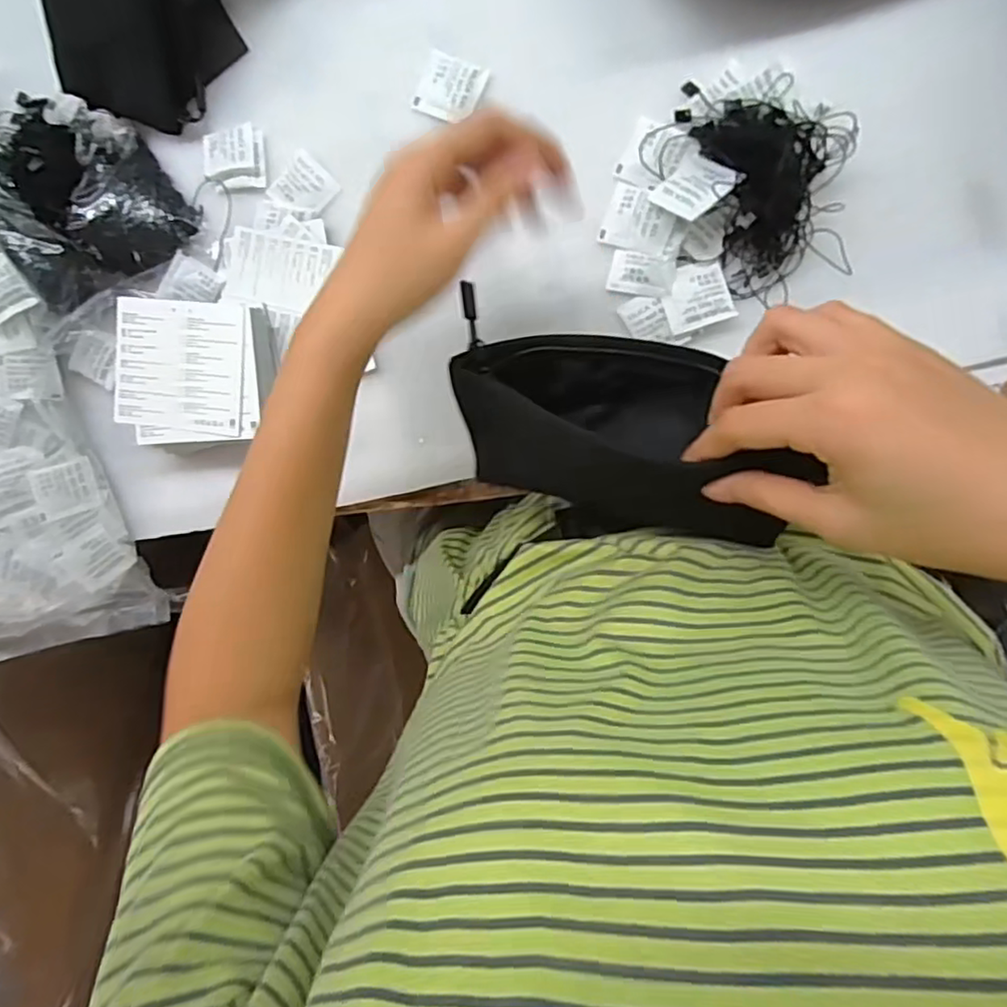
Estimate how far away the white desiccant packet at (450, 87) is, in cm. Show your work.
Edges: (463, 59), (437, 121)
Physical span ~ 4.5 cm
Span in the image = sqrt((463 - 437)**2 + (121 - 59)**2) = 67 px
Focal length ~ 640 px
Distance from the camera = focal length * physical span / span in the image = 640 * 4.5 / 67 = 43.0 cm
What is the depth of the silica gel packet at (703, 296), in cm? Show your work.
Edges: (663, 309), (728, 285)
Physical span ~ 4.3 cm
Span in the image = sqrt((728 - 663)**2 + (309 - 285)**2) = 69 px
Distance from the camera = focal length * physical span / span in the image = 640 * 4.3 / 69 = 39.9 cm
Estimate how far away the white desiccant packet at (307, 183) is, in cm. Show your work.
Edges: (314, 158), (275, 206)
Physical span ~ 4.4 cm
Span in the image = sqrt((314 - 275)**2 + (206 - 158)**2) = 62 px
Distance from the camera = focal length * physical span / span in the image = 640 * 4.4 / 62 = 45.4 cm
